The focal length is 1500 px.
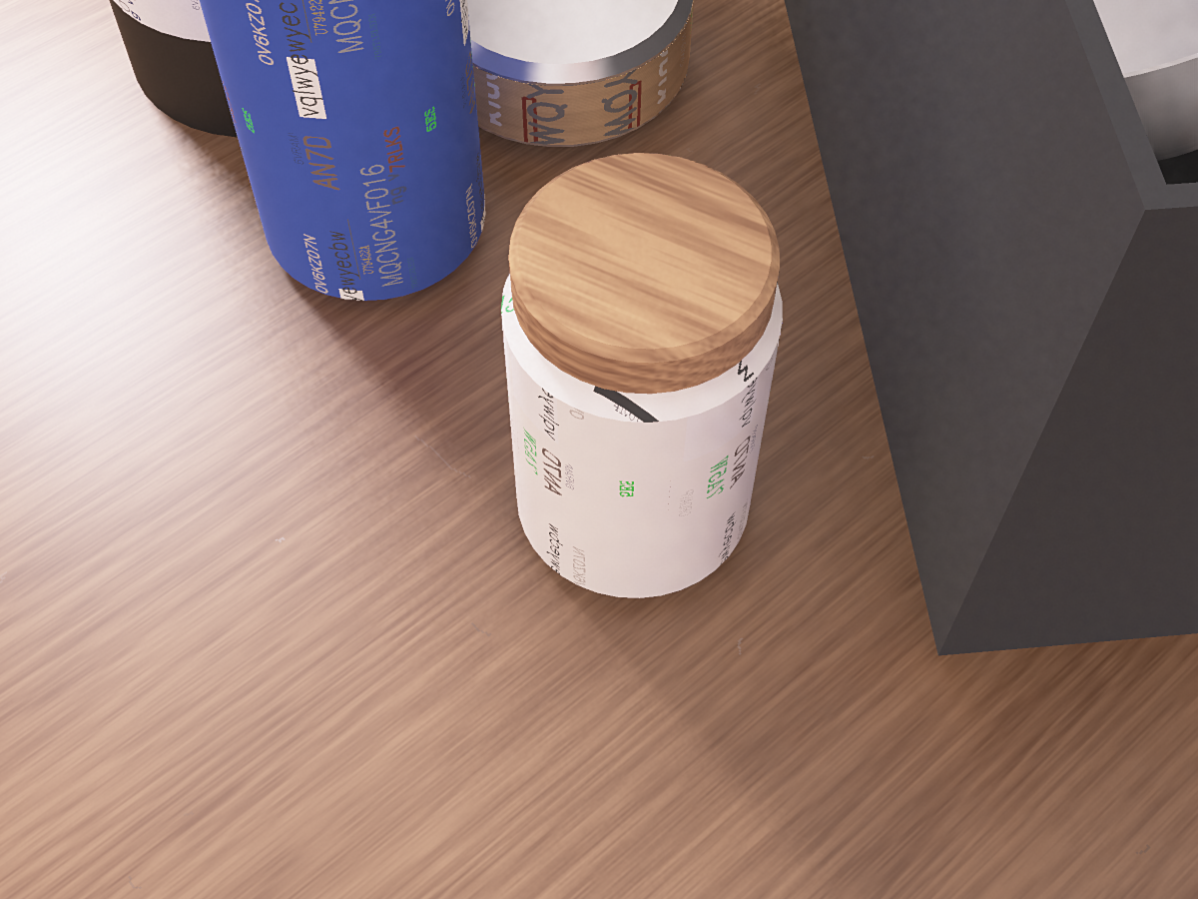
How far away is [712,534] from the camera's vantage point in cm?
37.0

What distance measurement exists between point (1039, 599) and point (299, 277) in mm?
226

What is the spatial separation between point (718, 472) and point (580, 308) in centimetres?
6.0

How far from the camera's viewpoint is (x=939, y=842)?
1.173 feet

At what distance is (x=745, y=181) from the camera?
47.0 centimetres

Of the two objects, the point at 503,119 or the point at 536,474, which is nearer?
the point at 536,474

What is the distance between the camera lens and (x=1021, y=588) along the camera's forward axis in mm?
355

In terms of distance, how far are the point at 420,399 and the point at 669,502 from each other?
0.107 meters

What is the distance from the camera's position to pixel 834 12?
0.443 meters

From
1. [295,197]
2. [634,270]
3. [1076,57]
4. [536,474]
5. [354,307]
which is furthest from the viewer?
[354,307]

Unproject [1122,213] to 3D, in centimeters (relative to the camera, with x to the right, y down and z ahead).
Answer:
(8.7, -3.9, 24.9)

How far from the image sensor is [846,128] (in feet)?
1.441

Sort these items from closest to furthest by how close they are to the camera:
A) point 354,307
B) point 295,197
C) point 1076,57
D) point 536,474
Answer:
point 1076,57, point 536,474, point 295,197, point 354,307

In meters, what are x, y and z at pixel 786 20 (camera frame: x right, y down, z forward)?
(0.064, -0.146, 0.510)

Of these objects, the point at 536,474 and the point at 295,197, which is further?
the point at 295,197

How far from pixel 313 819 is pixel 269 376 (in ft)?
0.436

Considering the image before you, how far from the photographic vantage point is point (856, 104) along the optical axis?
1.394 ft

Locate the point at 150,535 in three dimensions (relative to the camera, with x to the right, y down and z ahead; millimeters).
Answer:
(-120, 23, 401)

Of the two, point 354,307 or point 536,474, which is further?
point 354,307

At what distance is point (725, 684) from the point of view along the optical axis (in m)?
0.379

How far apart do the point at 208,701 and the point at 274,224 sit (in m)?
0.136

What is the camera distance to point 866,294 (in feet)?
1.413

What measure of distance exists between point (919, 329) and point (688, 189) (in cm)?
8.5
